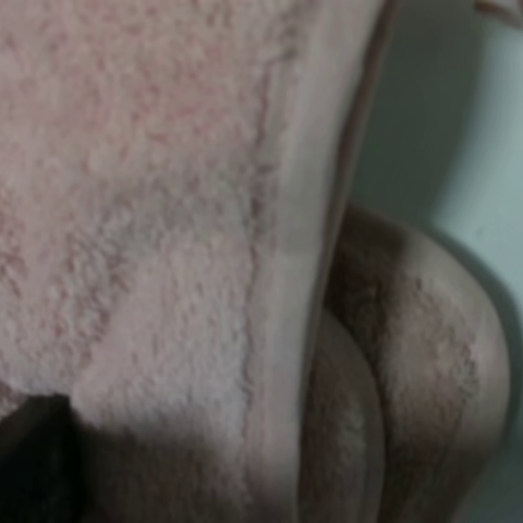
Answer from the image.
Prompt: Estimate the left/right move needed to align the gripper with the towel at (x=160, y=147).
Response: left: 2.3 centimeters

Prompt: I want to point straight at the towel at (x=160, y=147). In my camera view, up or down?
Response: up

Prompt: what depth is the towel at (x=160, y=147) at
Response: roughly 8.1 centimeters

